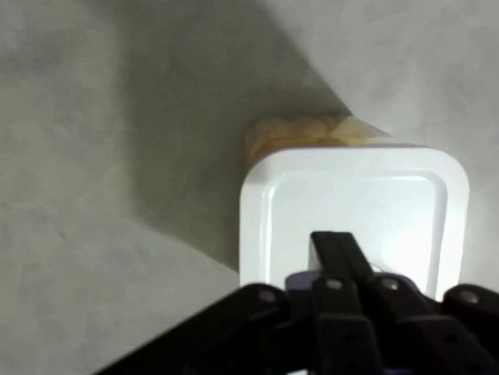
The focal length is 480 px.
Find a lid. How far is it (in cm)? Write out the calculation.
Pixel: (378, 192)
Opposite edges: (241, 208), (465, 225)
Apparent size = √((465 − 241)² + (225 − 208)²) = 225 px
Real size ≈ 10.6 cm
Distance from the camera = focal length × real size / apparent size = 480 × 10.6 / 225 = 22.6 cm
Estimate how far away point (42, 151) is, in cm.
37.3
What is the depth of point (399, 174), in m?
0.220
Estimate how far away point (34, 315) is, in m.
0.420
